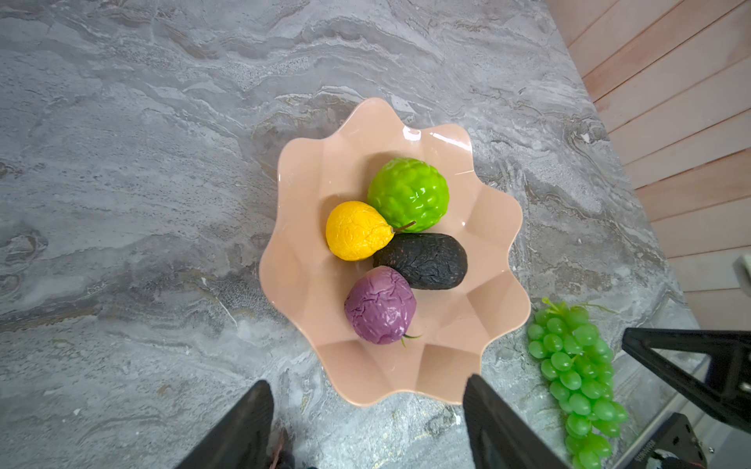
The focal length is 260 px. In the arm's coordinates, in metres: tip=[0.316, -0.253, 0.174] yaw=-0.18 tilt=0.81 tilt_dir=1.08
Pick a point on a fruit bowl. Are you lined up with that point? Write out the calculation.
Fruit bowl: at (327, 170)
Where the gripper would land if it went straight down: (321, 360)
Offset right in the picture ≈ 0.002 m
Offset up in the picture ≈ 0.153 m
Picture right, in the arm's axes = (cos(yaw), sin(yaw)) = (cos(-0.18), sin(-0.18)) = (0.984, -0.179)
Picture up, in the arm's axes = (-sin(yaw), cos(yaw)) = (0.179, 0.984)
Move = offset right · picture right + offset up · picture up = 0.002 · (0.984, -0.179) + 0.153 · (0.179, 0.984) = (0.029, 0.150) m
Target = tip + move = (0.316, -0.253) + (0.029, 0.150) = (0.345, -0.103) m
Length of the move = √(0.029² + 0.150²) = 0.153 m
Lined up (within 0.02 m)? 0.153 ≥ 0.02, so no
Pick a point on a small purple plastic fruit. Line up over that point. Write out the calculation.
Small purple plastic fruit: at (379, 303)
Where the gripper would land if it went straight down: (321, 360)
Offset right in the picture ≈ 0.039 m
Offset up in the picture ≈ 0.037 m
Picture right, in the arm's axes = (cos(yaw), sin(yaw)) = (cos(-0.18), sin(-0.18)) = (0.984, -0.179)
Picture up, in the arm's axes = (-sin(yaw), cos(yaw)) = (0.179, 0.984)
Move = offset right · picture right + offset up · picture up = 0.039 · (0.984, -0.179) + 0.037 · (0.179, 0.984) = (0.045, 0.029) m
Target = tip + move = (0.316, -0.253) + (0.045, 0.029) = (0.361, -0.224) m
Length of the move = √(0.045² + 0.029²) = 0.054 m
Lined up before the move (within 0.02 m)? 0.054 ≥ 0.02, so no
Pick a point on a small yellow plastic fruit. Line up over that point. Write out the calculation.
Small yellow plastic fruit: at (358, 231)
Where the gripper would land if it went straight down: (321, 360)
Offset right in the picture ≈ 0.026 m
Offset up in the picture ≈ 0.092 m
Picture right, in the arm's axes = (cos(yaw), sin(yaw)) = (cos(-0.18), sin(-0.18)) = (0.984, -0.179)
Picture up, in the arm's axes = (-sin(yaw), cos(yaw)) = (0.179, 0.984)
Move = offset right · picture right + offset up · picture up = 0.026 · (0.984, -0.179) + 0.092 · (0.179, 0.984) = (0.042, 0.086) m
Target = tip + move = (0.316, -0.253) + (0.042, 0.086) = (0.358, -0.167) m
Length of the move = √(0.042² + 0.086²) = 0.096 m
Lined up before the move (within 0.02 m)? 0.096 ≥ 0.02, so no
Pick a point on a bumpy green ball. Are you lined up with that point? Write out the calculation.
Bumpy green ball: at (408, 192)
Where the gripper would land if it went straight down: (321, 360)
Offset right in the picture ≈ 0.063 m
Offset up in the picture ≈ 0.121 m
Picture right, in the arm's axes = (cos(yaw), sin(yaw)) = (cos(-0.18), sin(-0.18)) = (0.984, -0.179)
Picture up, in the arm's axes = (-sin(yaw), cos(yaw)) = (0.179, 0.984)
Move = offset right · picture right + offset up · picture up = 0.063 · (0.984, -0.179) + 0.121 · (0.179, 0.984) = (0.084, 0.108) m
Target = tip + move = (0.316, -0.253) + (0.084, 0.108) = (0.400, -0.145) m
Length of the move = √(0.084² + 0.108²) = 0.137 m
Lined up (within 0.02 m)? 0.137 ≥ 0.02, so no
